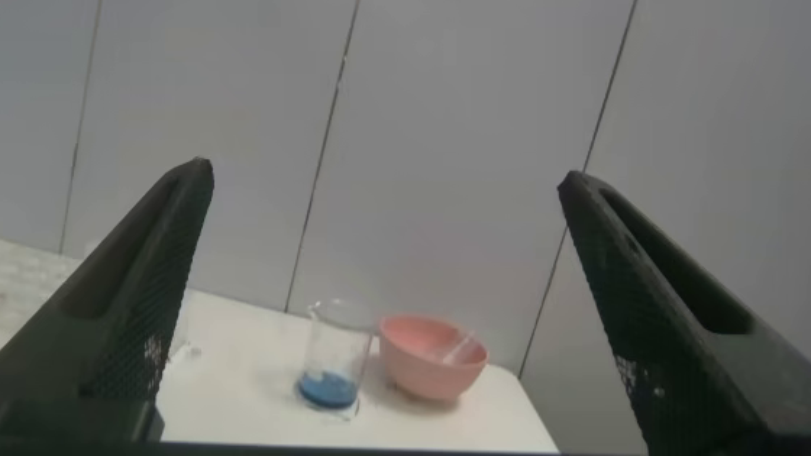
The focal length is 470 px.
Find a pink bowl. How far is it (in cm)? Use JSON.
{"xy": [430, 361], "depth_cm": 56.1}
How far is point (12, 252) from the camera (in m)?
0.769
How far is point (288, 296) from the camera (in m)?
0.782
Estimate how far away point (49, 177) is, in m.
0.782
